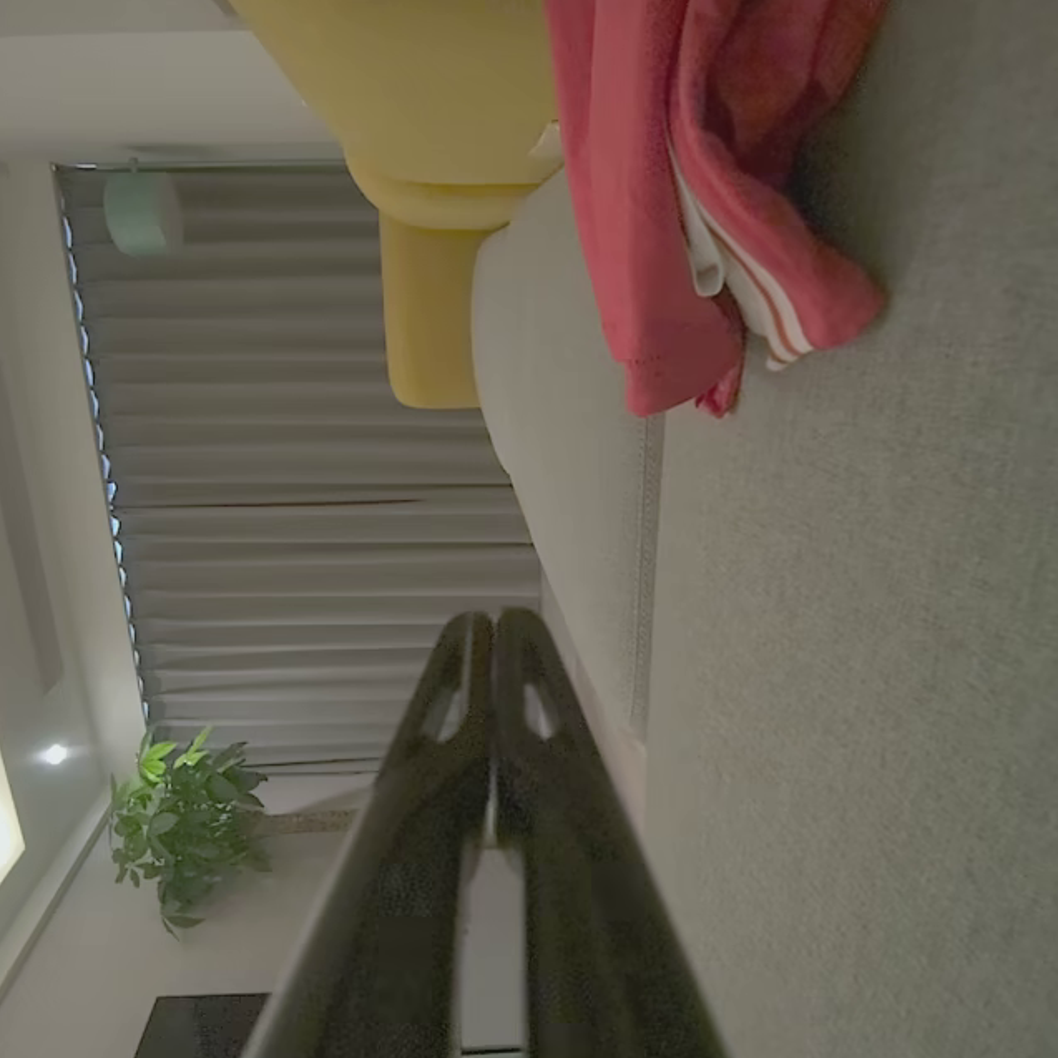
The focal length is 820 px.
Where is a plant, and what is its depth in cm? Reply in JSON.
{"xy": [186, 809], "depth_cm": 355.7}
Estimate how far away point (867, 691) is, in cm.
21.1
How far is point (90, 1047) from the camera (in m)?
2.783
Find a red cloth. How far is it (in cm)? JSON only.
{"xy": [710, 0], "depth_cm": 19.1}
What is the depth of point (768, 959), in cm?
27.7
